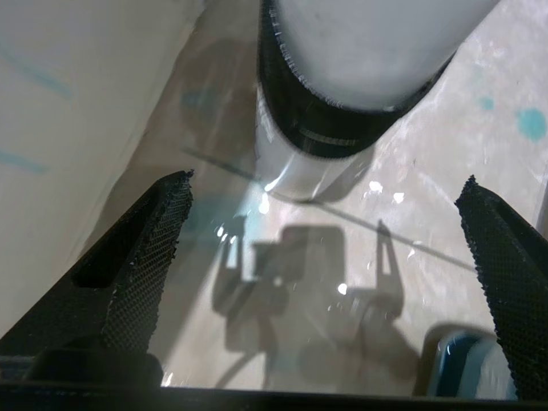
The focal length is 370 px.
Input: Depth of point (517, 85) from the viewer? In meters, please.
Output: 0.300 m
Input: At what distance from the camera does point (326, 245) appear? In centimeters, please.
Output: 27.3 cm
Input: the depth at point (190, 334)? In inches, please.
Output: 10.2 in
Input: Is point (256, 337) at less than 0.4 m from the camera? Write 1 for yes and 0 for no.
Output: 1
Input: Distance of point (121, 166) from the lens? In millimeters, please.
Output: 269 mm
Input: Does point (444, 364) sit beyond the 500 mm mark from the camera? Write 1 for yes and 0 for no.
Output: 0
